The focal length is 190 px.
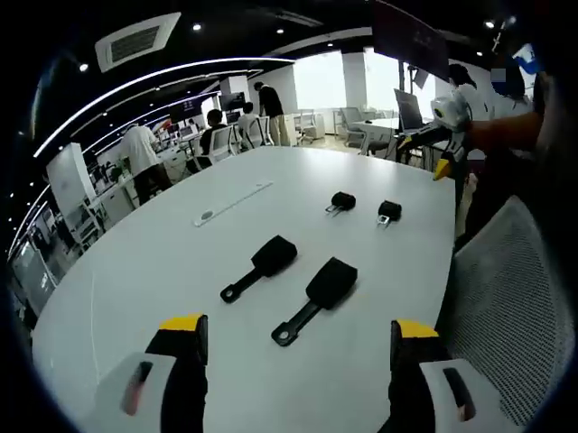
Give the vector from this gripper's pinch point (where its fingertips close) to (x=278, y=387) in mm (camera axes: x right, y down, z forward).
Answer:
(-28, 133, 57)

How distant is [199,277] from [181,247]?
4.68 inches

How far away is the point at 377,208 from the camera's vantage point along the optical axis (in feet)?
1.347

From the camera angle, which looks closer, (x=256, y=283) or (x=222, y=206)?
(x=256, y=283)

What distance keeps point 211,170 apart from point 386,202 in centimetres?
71.6

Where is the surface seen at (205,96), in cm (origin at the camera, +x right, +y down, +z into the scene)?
(-280.2, -401.6, 419.9)

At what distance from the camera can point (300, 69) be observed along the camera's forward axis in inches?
138.00

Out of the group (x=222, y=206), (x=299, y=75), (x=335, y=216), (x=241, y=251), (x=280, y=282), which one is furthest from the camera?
(x=299, y=75)

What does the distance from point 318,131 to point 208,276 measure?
175.11 inches

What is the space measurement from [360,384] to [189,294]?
0.304 m

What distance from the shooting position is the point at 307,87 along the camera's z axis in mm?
3775

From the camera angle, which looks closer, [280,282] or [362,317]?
[362,317]

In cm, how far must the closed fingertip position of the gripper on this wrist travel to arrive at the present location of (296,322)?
13.9

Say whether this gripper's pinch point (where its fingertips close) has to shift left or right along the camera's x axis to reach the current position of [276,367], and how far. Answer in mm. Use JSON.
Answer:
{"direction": "left", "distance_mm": 31}

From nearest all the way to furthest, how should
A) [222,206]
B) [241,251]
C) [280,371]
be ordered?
1. [280,371]
2. [241,251]
3. [222,206]

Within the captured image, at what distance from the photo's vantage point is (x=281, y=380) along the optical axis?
0.589 feet

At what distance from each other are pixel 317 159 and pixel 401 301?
1.897 ft

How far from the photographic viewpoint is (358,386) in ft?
0.530

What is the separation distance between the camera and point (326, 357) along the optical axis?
198 millimetres

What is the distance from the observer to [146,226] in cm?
48.0

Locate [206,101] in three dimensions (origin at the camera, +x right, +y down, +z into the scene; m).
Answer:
(-2.548, -3.538, 3.947)

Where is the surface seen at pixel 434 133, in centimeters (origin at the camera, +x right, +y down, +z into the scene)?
(29.6, -20.8, 30.0)

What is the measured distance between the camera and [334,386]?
0.547ft

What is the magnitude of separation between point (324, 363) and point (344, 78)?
4.776 metres

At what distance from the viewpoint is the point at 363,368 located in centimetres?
17.9

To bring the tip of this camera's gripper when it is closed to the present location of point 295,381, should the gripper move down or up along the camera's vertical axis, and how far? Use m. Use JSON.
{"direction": "down", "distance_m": 0.125}

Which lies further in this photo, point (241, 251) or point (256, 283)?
point (241, 251)
